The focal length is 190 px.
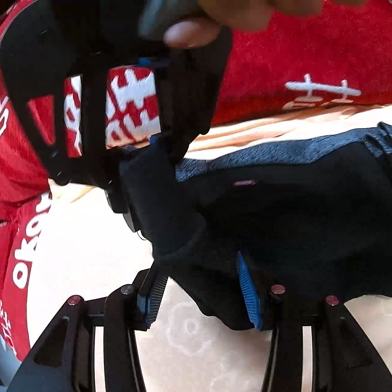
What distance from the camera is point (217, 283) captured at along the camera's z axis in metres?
0.126

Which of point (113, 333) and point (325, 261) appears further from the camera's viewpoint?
point (325, 261)

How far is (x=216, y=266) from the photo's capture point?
0.132 meters

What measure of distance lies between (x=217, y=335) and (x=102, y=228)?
198 millimetres

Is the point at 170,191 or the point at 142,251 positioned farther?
the point at 142,251

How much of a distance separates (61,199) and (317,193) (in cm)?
42.3

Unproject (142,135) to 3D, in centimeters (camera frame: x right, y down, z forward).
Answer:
(-7.4, -8.4, 24.1)

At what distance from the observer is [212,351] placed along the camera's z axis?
0.120 metres

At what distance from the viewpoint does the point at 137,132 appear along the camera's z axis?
0.780 feet

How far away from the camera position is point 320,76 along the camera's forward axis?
0.549ft

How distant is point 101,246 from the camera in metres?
0.217

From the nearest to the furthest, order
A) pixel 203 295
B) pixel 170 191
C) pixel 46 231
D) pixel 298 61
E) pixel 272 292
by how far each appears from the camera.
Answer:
pixel 272 292 < pixel 170 191 < pixel 203 295 < pixel 298 61 < pixel 46 231

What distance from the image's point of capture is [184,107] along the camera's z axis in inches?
3.13

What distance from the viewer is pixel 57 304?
0.178m

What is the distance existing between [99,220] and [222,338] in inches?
8.62

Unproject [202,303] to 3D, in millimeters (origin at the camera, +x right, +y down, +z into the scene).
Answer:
(5, 81, 124)

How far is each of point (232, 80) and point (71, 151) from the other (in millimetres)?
270
